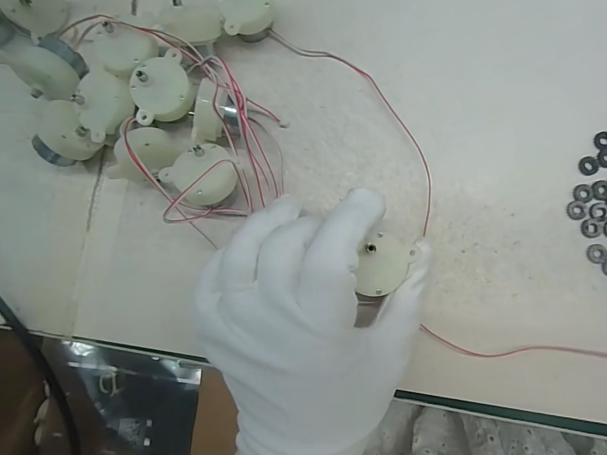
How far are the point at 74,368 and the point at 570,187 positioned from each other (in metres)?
0.65

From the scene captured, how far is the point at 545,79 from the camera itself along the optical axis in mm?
211

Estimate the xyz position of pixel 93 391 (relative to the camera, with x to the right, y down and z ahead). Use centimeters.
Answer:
(-29.5, 23.2, 52.8)

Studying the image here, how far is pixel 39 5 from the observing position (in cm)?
22.1

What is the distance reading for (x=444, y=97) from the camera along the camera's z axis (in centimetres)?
21.6

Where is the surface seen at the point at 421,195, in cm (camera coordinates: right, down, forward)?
(6.9, -1.8, 21.2)

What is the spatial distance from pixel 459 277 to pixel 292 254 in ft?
0.33

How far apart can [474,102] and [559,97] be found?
1.91 inches

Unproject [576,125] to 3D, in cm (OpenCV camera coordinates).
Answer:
(15.8, -5.9, 20.7)

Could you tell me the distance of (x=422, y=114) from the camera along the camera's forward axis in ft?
0.71

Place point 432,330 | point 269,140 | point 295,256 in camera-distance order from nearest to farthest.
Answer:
point 295,256, point 432,330, point 269,140

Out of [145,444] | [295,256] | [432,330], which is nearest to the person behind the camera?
[295,256]

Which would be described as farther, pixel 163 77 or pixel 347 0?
pixel 347 0

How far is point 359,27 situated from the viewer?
0.740ft

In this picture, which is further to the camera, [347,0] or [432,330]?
[347,0]

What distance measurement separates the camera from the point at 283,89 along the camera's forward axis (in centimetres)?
22.4

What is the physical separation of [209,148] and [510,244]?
0.18m

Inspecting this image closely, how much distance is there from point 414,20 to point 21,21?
23.3 centimetres

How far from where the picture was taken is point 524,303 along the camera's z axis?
0.20m

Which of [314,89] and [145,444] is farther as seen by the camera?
[145,444]

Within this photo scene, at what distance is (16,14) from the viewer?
0.714ft

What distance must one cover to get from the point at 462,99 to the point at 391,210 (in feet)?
0.26

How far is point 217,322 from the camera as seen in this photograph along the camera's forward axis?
17.5 centimetres
